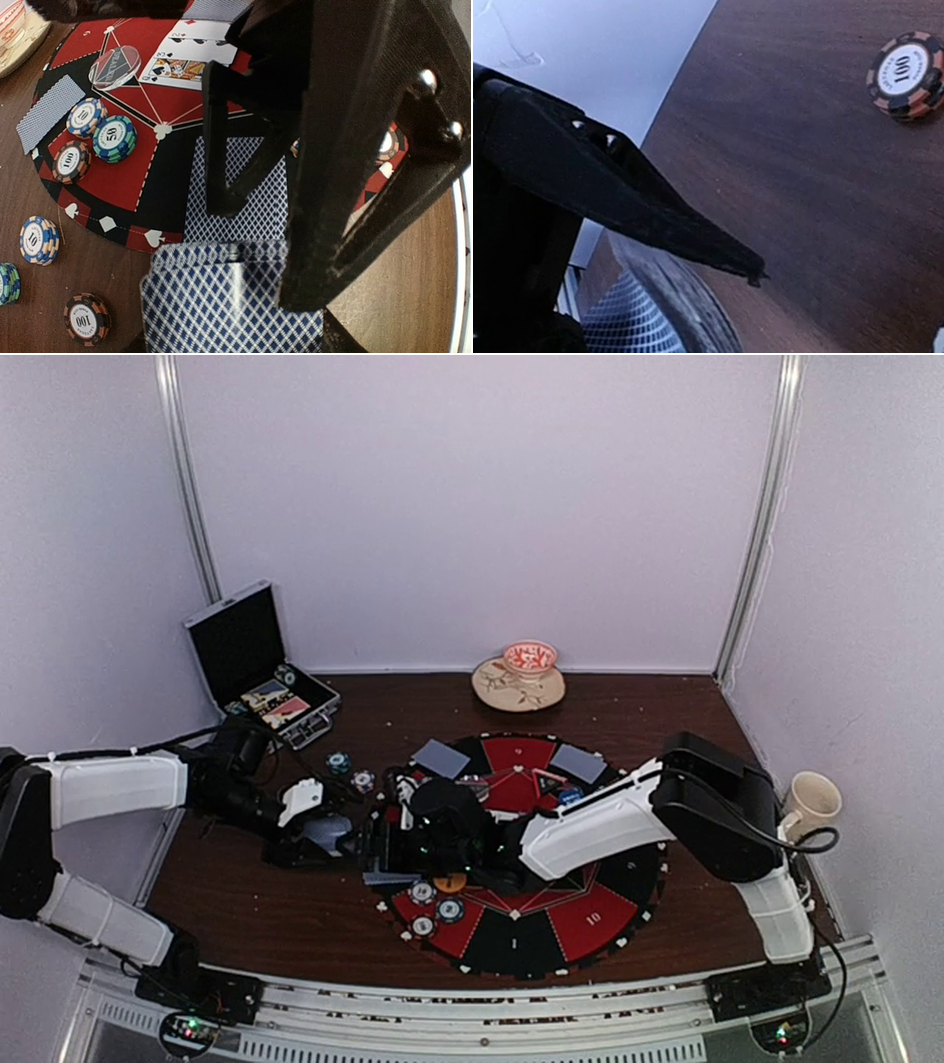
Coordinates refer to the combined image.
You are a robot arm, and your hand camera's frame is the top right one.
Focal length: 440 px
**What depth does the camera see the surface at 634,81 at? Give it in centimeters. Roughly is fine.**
47 cm

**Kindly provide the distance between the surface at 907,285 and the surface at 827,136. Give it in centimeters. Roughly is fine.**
9 cm

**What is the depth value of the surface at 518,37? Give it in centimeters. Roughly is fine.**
42 cm

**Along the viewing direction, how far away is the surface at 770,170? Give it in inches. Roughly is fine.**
10 in

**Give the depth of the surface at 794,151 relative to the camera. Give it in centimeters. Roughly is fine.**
23 cm

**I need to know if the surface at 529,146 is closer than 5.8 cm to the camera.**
no

